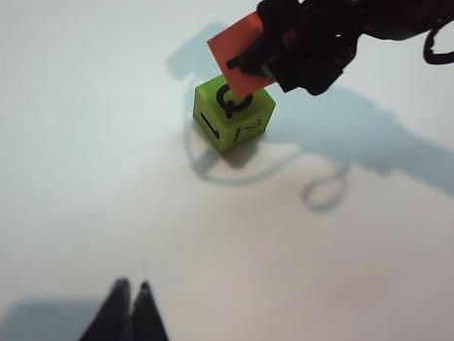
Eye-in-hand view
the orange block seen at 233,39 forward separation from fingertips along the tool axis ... 25.1cm
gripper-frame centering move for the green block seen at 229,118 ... 5.1cm right, 10.5cm down
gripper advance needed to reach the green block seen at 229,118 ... 27.0cm
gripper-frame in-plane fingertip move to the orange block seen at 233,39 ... 4.8cm right, 2.9cm down
